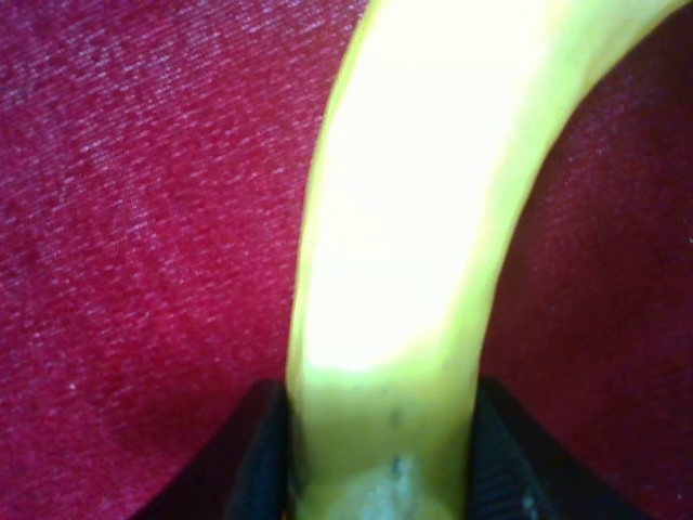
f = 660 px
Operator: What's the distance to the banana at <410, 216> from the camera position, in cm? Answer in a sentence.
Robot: Its depth is about 8.9 centimeters.
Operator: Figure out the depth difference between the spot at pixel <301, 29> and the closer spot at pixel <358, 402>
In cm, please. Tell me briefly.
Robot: Something like 2.2 centimeters.
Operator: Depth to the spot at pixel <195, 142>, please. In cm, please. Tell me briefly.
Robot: 12.2 centimeters.
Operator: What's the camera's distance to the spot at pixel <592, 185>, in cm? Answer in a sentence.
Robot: I'd say 12.5 centimeters.
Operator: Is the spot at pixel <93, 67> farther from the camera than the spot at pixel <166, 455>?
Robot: no
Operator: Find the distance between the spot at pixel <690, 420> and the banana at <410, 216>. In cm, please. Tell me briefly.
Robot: About 9.0 centimeters, straight-line.
